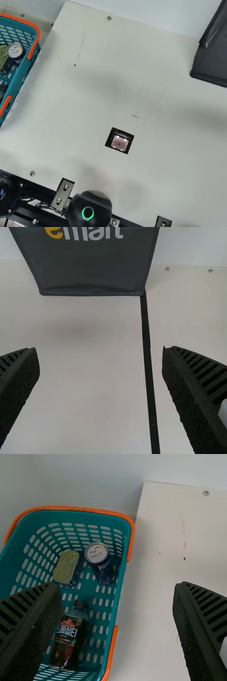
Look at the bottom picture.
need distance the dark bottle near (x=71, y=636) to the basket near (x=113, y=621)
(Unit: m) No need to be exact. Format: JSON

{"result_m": 0.18}

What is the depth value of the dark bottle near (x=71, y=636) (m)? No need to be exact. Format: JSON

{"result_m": 0.45}

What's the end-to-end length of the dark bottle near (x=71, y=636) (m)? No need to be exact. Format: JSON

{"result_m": 0.16}

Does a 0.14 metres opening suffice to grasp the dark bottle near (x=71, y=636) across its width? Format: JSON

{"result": true}

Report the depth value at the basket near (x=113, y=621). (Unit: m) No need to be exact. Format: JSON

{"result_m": 0.33}

